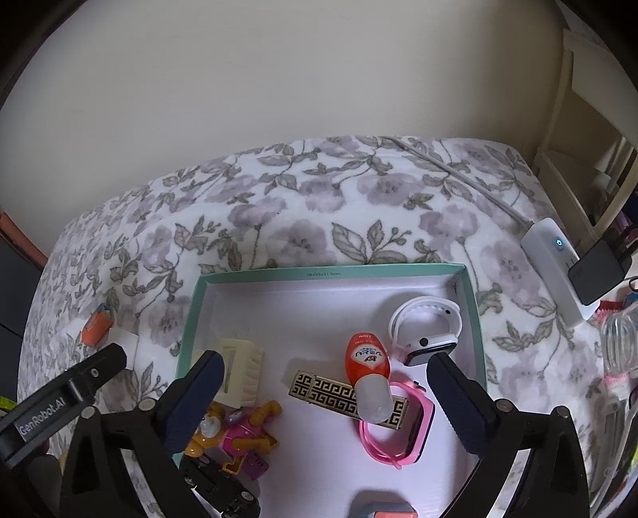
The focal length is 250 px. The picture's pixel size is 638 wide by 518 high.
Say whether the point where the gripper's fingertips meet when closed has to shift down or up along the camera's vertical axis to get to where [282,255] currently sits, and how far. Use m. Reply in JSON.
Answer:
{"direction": "up", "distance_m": 0.061}

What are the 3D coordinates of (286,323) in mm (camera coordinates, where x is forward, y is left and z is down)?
(201, 31, 35)

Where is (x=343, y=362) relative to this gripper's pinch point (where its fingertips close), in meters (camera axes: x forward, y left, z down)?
(0.049, -0.014, 0.026)

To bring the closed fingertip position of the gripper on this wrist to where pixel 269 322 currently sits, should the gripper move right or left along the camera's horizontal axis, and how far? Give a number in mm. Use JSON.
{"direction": "left", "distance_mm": 46}

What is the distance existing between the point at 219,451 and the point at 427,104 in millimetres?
489

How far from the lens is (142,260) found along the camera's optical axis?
0.274 metres

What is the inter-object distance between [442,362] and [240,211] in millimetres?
267

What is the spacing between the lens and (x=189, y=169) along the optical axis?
0.364 m

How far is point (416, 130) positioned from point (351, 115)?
106 mm

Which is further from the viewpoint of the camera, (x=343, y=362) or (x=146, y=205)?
(x=146, y=205)

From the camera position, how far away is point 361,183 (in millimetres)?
265

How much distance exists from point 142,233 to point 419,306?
0.381 metres

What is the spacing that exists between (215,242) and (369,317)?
0.622 feet

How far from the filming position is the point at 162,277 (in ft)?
0.833

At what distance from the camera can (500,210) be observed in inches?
8.77

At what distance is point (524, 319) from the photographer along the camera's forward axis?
0.167 metres

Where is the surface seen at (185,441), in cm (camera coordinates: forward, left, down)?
(6.3, 4.9, 5.7)

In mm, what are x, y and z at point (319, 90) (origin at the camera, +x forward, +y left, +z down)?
(276, 5, -275)

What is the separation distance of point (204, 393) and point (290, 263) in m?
0.160

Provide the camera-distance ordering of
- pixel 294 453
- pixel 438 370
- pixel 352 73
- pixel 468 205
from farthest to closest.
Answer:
pixel 352 73
pixel 468 205
pixel 294 453
pixel 438 370

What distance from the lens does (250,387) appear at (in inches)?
6.45

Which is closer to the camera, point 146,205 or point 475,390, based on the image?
point 475,390

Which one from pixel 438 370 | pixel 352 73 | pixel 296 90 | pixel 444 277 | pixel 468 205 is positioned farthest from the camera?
pixel 296 90

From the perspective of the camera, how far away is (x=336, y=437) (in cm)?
15.2

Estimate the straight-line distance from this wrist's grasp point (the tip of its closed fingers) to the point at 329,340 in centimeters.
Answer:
6.0

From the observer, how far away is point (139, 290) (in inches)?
9.91
